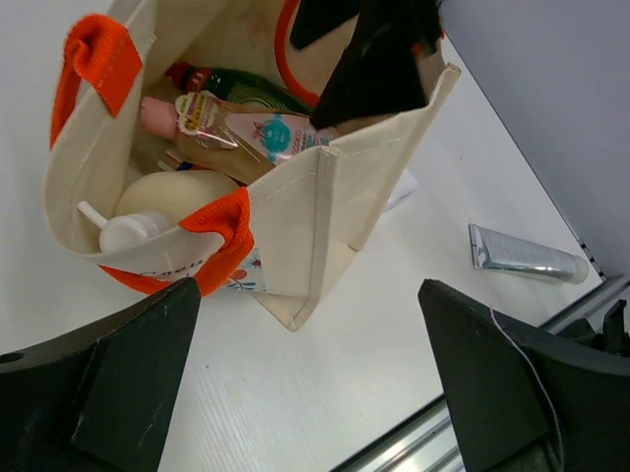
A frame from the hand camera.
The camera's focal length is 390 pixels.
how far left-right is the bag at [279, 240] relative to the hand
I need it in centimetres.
Left by 2.6 centimeters.
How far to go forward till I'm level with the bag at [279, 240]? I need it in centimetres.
10.0 centimeters.
